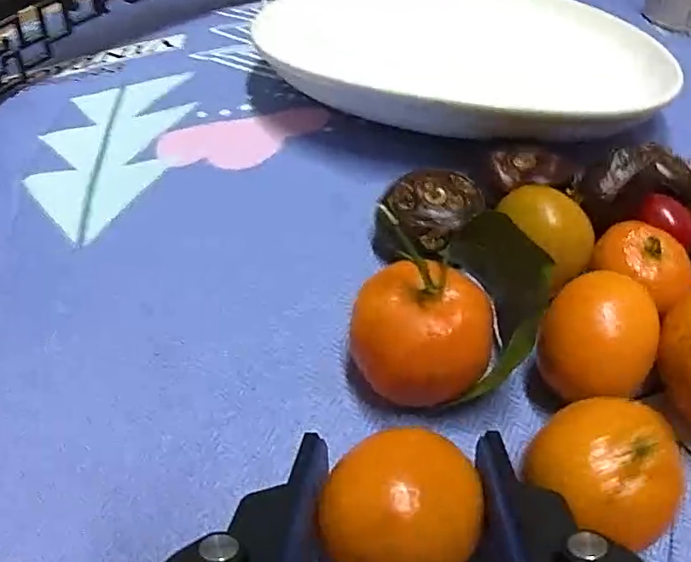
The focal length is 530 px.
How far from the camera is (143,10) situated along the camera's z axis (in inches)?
14.79

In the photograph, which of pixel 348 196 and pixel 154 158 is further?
pixel 154 158

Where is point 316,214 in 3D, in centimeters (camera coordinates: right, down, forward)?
(-1.1, -2.6, 20.7)

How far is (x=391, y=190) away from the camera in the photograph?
0.184m

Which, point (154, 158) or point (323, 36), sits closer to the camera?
point (154, 158)

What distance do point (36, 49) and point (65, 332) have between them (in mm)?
286

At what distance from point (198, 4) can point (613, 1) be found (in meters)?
0.431

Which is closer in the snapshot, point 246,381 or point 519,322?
point 519,322

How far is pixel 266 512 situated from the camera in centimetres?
9.0

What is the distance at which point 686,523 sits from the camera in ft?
0.365

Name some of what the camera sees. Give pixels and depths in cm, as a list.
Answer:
- yellowish round fruit (544, 223): 15.4 cm
- small round orange mandarin (401, 510): 9.3 cm
- green leaf (512, 269): 13.4 cm
- desk (71, 355): 16.4 cm

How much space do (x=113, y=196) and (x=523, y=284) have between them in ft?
0.605

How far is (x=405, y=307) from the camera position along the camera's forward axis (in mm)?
133

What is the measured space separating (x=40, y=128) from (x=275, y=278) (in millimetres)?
219

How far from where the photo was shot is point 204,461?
0.136 m

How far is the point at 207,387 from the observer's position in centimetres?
15.3

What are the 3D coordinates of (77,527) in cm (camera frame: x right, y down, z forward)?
(-7.8, 6.7, 12.2)

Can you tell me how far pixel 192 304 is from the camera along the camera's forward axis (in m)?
0.177
